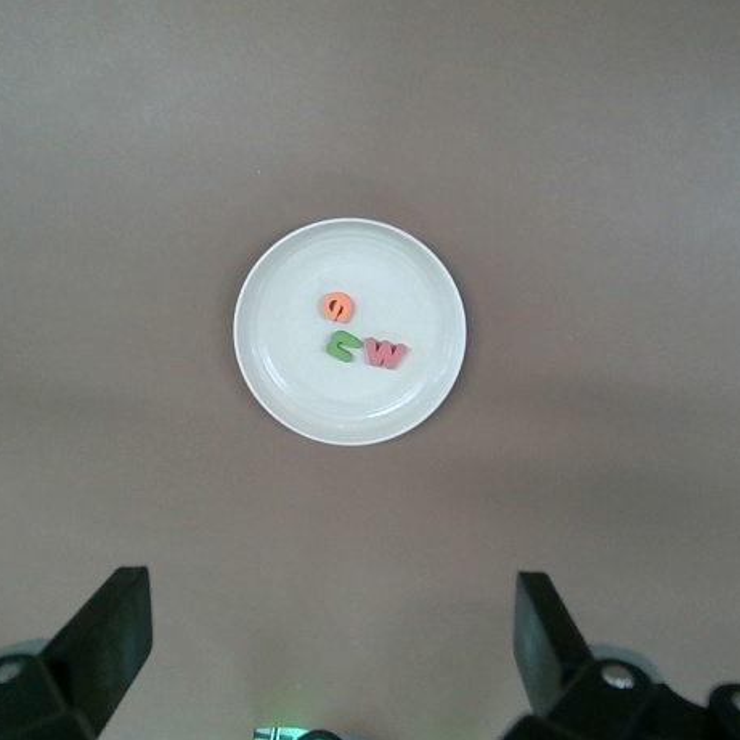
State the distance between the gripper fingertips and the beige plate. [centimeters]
Approximately 40.5 centimeters.
